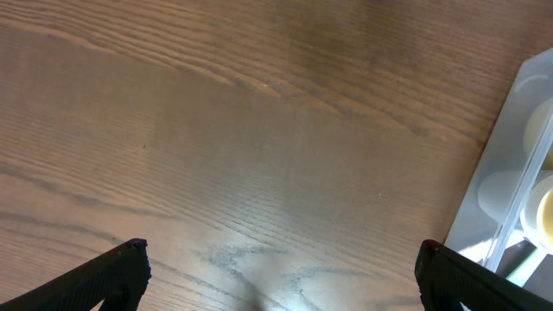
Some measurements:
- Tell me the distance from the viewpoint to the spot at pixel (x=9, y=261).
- 373 millimetres
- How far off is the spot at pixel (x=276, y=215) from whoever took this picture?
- 350 millimetres
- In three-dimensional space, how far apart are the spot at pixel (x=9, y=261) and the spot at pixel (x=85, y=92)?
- 250 millimetres
